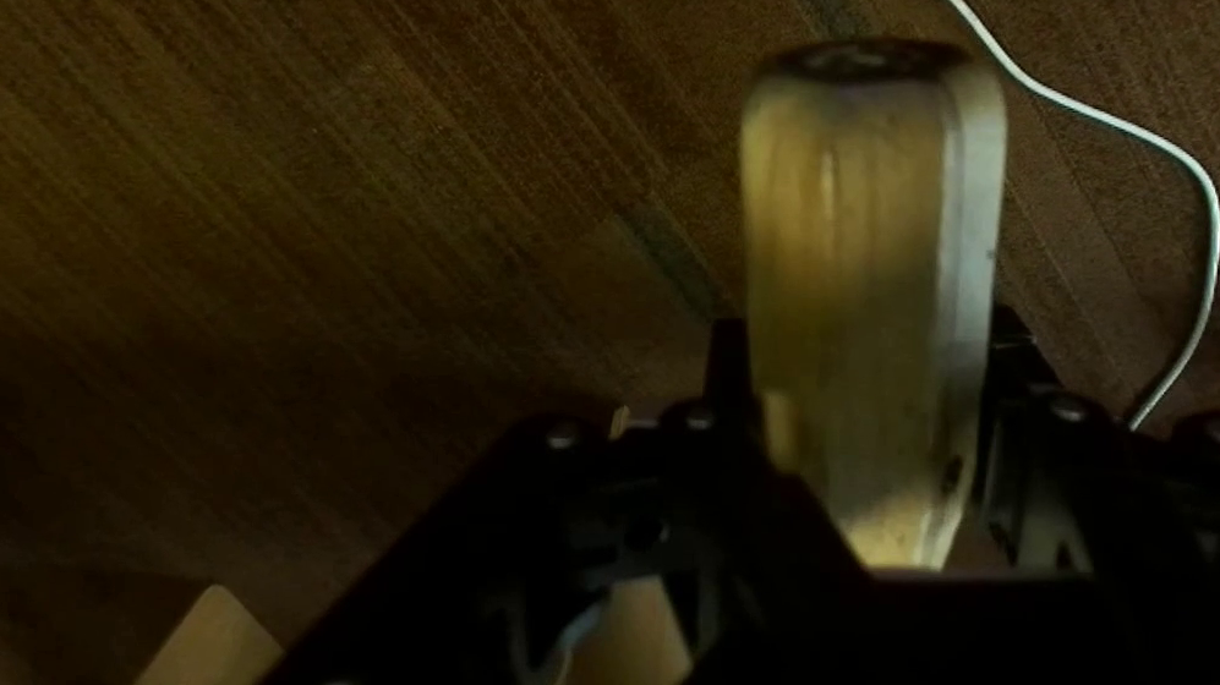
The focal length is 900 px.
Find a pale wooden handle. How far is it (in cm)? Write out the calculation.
Location: (846, 196)
Endpoints: (746, 292), (990, 312)
Apparent span = sqrt((990 - 746)^2 + (312 - 292)^2) = 245 px
Real span: about 3.6 cm
Depth = focal length * real span / apparent span = 900 * 3.6 / 245 = 13.2 cm
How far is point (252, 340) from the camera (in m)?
1.116
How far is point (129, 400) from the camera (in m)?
1.153
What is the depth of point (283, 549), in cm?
126.1
